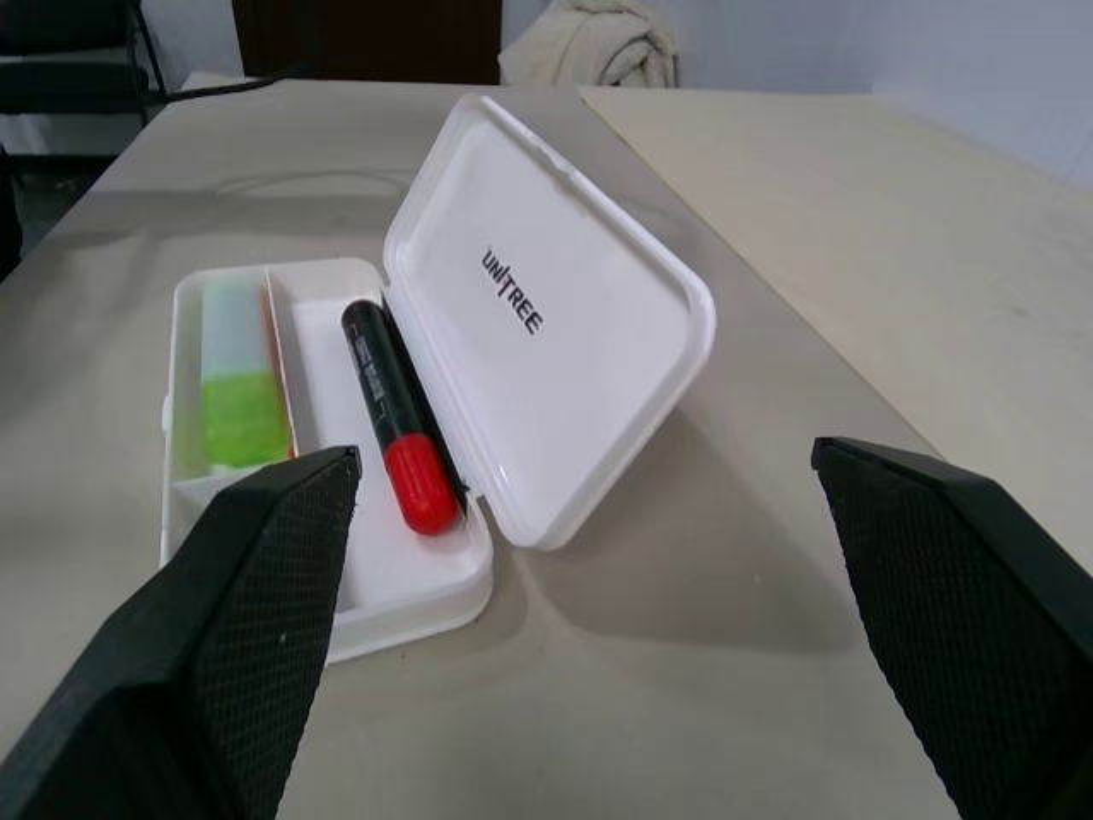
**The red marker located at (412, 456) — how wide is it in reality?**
17 mm

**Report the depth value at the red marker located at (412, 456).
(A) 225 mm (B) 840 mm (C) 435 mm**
(A) 225 mm

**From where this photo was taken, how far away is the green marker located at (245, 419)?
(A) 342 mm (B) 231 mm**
(B) 231 mm

